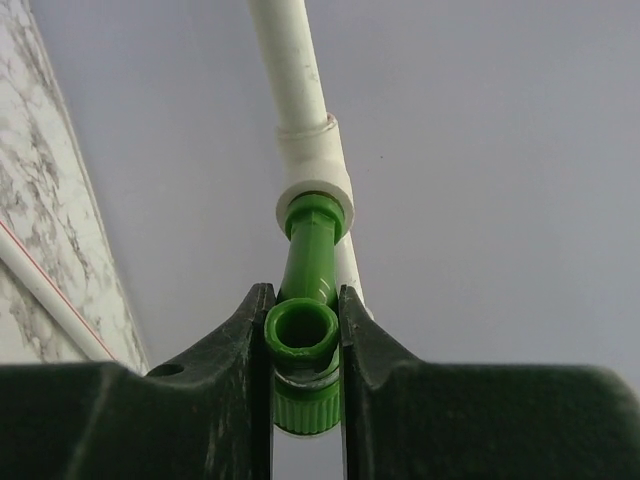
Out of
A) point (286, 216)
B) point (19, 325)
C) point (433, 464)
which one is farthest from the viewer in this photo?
point (19, 325)

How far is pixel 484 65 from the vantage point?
627 mm

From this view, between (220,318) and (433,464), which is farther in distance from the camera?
(220,318)

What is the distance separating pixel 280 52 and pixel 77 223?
0.563 m

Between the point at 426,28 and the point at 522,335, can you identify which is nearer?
the point at 426,28

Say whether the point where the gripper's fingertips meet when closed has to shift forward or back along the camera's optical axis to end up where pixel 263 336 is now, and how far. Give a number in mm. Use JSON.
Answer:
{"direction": "back", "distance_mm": 56}

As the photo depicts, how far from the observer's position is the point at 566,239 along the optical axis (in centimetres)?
67.4

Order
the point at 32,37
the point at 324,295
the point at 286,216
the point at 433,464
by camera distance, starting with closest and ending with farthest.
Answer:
the point at 433,464 → the point at 324,295 → the point at 286,216 → the point at 32,37

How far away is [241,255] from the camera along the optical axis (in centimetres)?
69.1

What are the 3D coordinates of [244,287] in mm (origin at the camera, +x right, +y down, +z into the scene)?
(-140, 80, 700)

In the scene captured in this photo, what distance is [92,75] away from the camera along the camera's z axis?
2.104 feet

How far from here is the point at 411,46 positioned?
62.6 cm

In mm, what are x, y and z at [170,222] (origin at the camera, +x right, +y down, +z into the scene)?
(-266, -35, 682)

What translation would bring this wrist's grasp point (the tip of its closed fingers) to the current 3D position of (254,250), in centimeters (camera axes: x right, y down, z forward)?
(-11.5, -0.6, 54.1)

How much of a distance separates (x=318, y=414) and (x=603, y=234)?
2.431 ft

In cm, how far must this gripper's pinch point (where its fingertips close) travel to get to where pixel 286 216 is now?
4.6

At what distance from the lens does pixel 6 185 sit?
481mm

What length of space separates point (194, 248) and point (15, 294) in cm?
27.4

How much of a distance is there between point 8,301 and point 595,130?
873 millimetres

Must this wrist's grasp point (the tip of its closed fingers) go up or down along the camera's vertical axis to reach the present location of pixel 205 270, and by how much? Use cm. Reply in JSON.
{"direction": "down", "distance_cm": 3.0}

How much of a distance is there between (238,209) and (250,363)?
0.621 m

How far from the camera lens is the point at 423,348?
0.711 metres

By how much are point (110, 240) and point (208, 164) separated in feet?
0.719

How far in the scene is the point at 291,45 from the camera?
6.81 inches

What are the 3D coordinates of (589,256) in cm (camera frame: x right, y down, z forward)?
(46.6, 2.4, 67.8)

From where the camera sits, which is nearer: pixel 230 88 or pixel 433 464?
pixel 433 464

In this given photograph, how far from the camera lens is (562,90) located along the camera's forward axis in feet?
2.067
